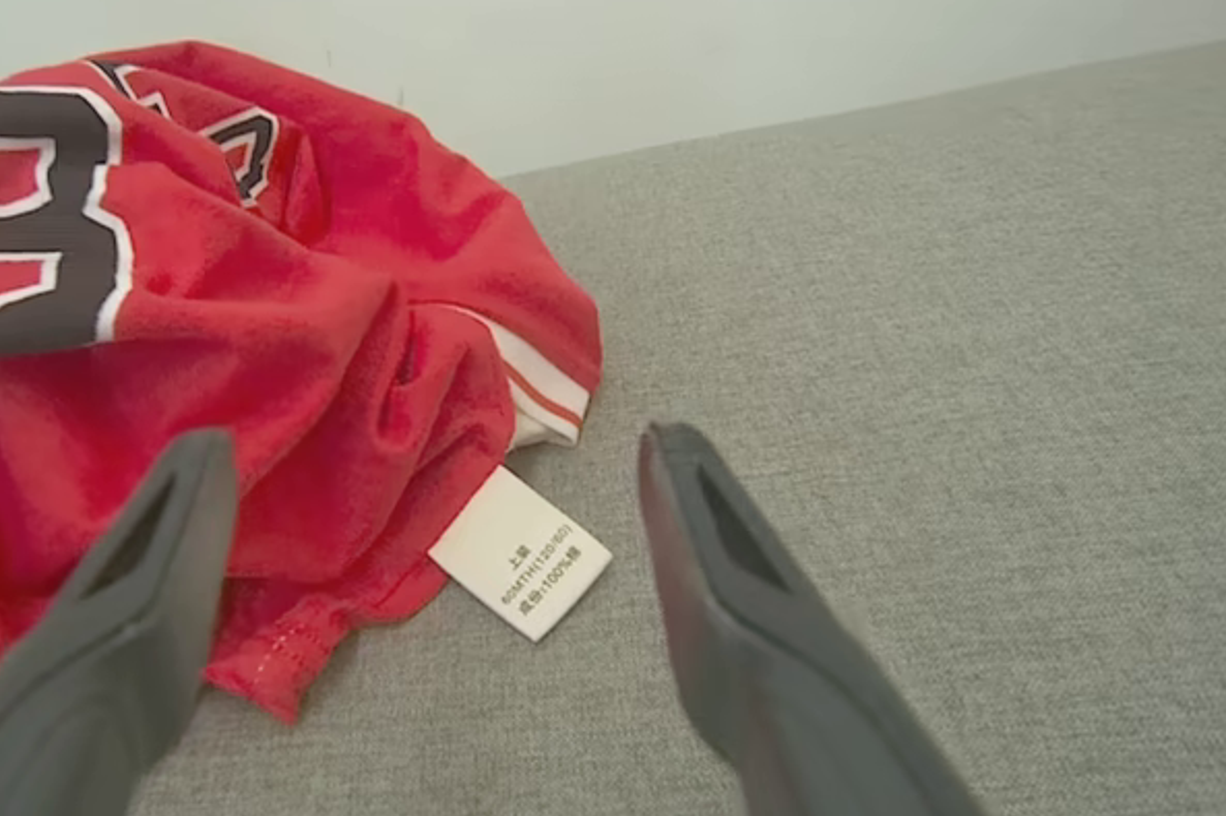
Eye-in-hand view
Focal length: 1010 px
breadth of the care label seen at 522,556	3.3 cm
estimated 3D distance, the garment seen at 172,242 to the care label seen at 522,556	9.9 cm
